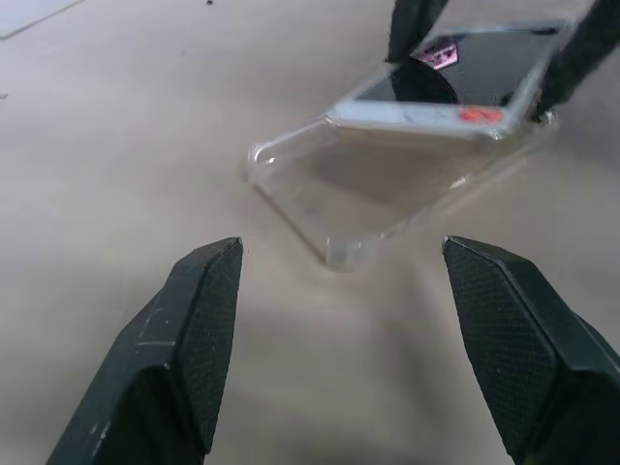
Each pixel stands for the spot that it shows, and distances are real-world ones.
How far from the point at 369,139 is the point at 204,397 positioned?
0.087m

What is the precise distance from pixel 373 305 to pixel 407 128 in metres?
0.053

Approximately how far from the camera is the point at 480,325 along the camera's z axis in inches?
3.19

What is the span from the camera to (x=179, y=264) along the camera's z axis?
78mm

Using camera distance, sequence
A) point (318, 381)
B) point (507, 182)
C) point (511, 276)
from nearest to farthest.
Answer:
1. point (511, 276)
2. point (318, 381)
3. point (507, 182)

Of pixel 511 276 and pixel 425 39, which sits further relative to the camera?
pixel 425 39

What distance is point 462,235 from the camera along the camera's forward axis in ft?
0.407

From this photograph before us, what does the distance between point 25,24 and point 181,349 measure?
0.265 m

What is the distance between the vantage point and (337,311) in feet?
0.355

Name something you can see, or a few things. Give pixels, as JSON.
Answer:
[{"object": "thin see-through plastic phone case", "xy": [387, 195]}]

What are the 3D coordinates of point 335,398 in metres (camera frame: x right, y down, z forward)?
(0.006, 0.040, 0.092)

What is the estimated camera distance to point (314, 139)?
0.514 ft

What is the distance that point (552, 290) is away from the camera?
67 millimetres

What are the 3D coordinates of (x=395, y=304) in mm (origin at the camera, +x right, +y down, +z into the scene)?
(24, 20, 109)

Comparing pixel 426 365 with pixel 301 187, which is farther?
pixel 301 187

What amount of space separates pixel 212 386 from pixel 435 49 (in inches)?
5.99

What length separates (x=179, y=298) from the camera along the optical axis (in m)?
0.068

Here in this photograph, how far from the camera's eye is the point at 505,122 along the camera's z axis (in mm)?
100
